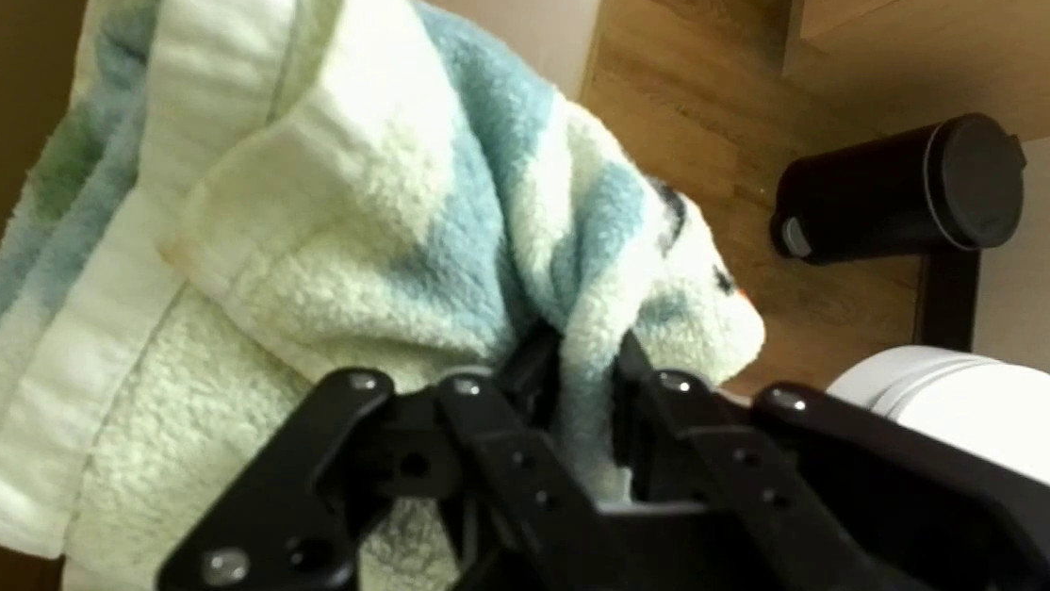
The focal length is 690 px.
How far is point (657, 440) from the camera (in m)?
0.12
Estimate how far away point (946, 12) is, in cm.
102.2
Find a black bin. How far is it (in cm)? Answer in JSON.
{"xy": [889, 190], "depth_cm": 106.8}
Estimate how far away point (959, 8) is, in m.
1.01
